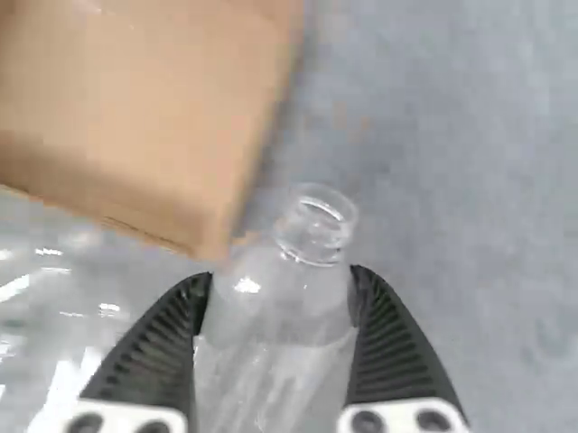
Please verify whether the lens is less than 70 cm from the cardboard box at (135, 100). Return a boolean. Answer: True
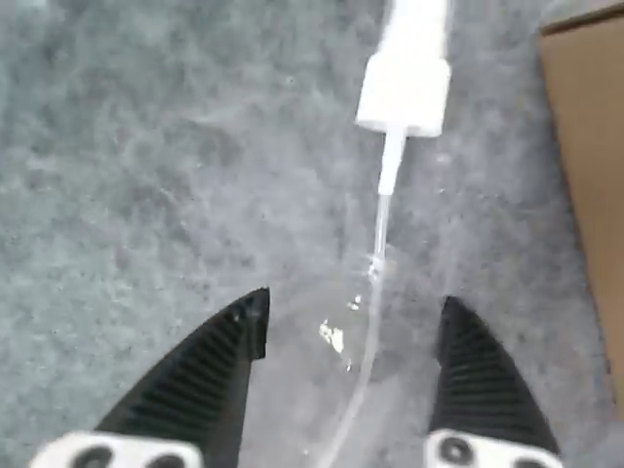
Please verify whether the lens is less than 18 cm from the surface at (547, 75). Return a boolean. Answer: True
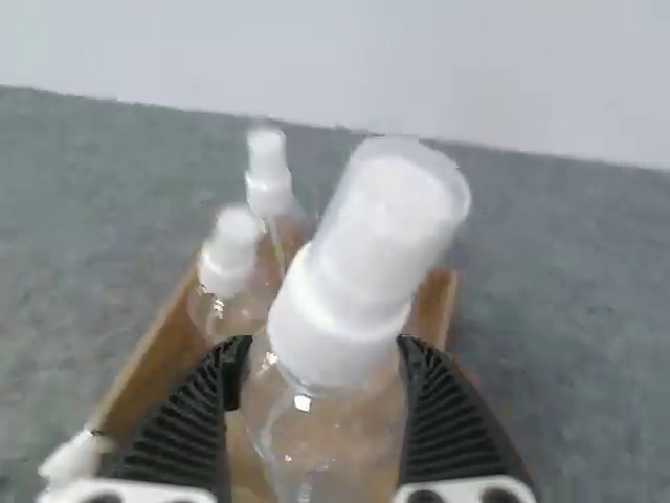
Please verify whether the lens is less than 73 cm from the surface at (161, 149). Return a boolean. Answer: True
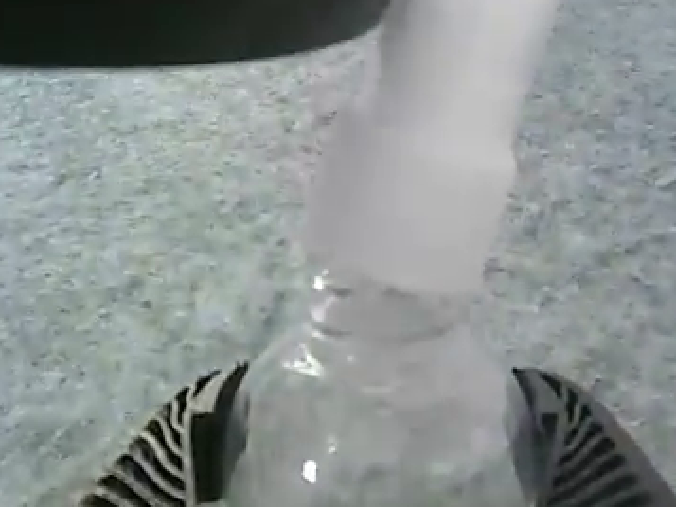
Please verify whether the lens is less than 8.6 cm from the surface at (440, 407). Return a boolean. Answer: False
